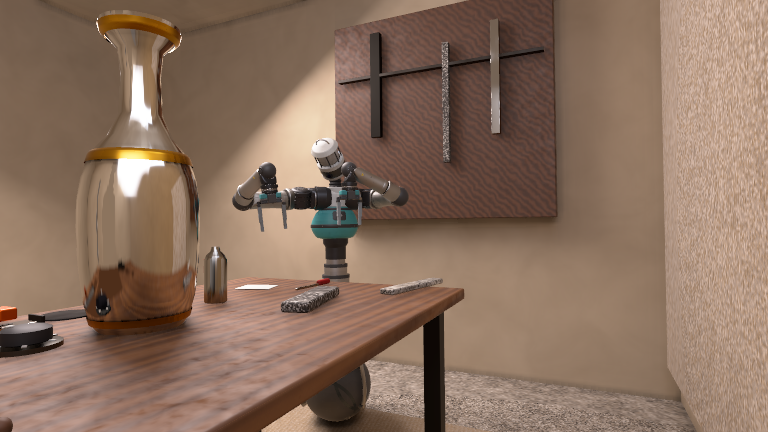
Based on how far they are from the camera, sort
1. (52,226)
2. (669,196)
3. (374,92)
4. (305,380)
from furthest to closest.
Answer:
1. (52,226)
2. (374,92)
3. (669,196)
4. (305,380)

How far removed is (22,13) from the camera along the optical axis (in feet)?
10.64

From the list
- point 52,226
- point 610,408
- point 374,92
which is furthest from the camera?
point 52,226

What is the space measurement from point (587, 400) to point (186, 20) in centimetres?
405.1

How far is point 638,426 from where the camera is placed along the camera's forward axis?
6.832 feet

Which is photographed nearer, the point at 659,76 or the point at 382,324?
the point at 382,324

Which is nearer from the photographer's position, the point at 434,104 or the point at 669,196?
the point at 669,196

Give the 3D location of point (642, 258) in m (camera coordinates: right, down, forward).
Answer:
(1.435, 0.236, 2.440)

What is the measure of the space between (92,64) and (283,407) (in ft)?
13.58

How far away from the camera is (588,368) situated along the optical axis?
254.9 cm

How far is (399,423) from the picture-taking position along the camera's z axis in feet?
6.99

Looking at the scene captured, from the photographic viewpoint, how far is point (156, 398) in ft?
2.01

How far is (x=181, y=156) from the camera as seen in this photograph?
103.8cm

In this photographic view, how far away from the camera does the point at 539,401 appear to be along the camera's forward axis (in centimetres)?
238.3

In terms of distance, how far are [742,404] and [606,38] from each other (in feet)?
6.77

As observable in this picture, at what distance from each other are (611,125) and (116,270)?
8.278ft

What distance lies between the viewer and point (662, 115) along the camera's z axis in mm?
2272

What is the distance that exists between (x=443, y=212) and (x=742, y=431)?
5.933ft

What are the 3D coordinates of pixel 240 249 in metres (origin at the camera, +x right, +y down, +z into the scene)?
(-1.190, 0.278, 3.646)

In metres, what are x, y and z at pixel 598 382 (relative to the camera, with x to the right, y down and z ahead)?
(1.233, 0.957, 2.527)

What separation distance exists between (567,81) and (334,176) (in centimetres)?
153.1

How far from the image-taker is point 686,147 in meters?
1.75
